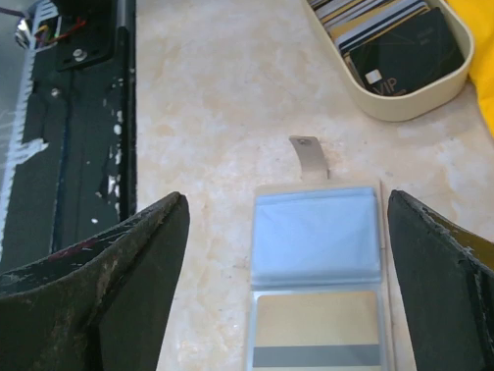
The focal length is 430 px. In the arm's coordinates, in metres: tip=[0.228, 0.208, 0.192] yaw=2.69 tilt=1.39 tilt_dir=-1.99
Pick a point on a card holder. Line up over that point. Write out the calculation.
Card holder: at (321, 311)
Where the gripper would land: (339, 292)
Gap right in the picture ≈ -0.013 m
Gap up in the picture ≈ -0.012 m
Picture right, in the arm's axes = (cos(yaw), sin(yaw)) = (cos(2.69), sin(2.69)) = (-0.900, 0.436)
Picture up, in the arm's axes = (-sin(yaw), cos(yaw)) = (-0.436, -0.900)
Move = gap right × picture right + gap up × picture up = -0.013 × (-0.900, 0.436) + (-0.012) × (-0.436, -0.900) = (0.017, 0.005) m
Target = tip + move = (0.228, 0.208) + (0.017, 0.005) = (0.245, 0.213) m
Length of the move = √(0.017² + 0.005²) = 0.018 m
Lined up before moving (within 0.02 m)? 0.018 < 0.02, so yes
